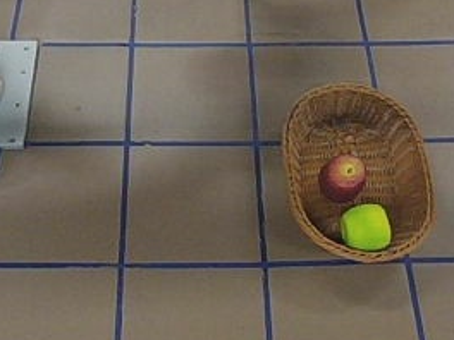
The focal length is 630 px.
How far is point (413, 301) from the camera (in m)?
1.029
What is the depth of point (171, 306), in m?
1.029
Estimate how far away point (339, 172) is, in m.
1.054
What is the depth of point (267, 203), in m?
1.121
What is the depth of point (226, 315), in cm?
102.5
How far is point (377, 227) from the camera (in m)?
0.994
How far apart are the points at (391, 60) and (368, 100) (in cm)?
17.0
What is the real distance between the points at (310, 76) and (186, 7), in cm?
31.0
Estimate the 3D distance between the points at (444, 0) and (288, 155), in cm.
56.9
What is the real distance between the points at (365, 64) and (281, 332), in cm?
57.7
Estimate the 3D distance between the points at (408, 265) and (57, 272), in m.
0.586
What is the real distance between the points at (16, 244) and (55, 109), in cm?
28.6
